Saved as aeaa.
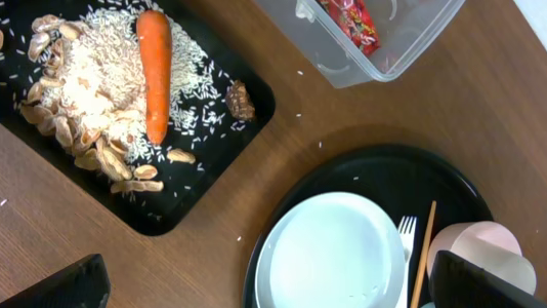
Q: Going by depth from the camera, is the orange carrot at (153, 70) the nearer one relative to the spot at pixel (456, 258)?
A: no
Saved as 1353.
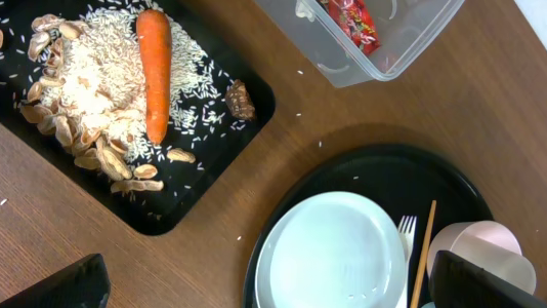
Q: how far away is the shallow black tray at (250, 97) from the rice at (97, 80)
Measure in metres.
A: roughly 0.149 m
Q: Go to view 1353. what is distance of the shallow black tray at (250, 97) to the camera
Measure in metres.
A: roughly 0.360 m
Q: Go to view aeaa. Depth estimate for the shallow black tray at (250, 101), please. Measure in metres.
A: roughly 0.349 m
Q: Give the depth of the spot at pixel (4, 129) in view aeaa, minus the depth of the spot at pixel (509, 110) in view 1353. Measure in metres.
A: -0.189 m
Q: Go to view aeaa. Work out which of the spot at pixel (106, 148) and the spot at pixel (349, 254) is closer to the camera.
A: the spot at pixel (106, 148)
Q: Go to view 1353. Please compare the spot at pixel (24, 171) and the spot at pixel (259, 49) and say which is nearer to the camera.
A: the spot at pixel (24, 171)
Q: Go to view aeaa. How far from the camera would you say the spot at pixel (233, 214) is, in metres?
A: roughly 0.364 m
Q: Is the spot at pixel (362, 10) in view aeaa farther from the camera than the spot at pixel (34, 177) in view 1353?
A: yes
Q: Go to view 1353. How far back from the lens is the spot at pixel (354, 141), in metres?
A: roughly 0.410 m
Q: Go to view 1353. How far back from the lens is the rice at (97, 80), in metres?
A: roughly 0.313 m
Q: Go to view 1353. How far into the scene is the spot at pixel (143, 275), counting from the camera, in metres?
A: roughly 0.336 m
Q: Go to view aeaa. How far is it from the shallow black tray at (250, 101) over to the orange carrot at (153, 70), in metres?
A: roughly 0.100 m
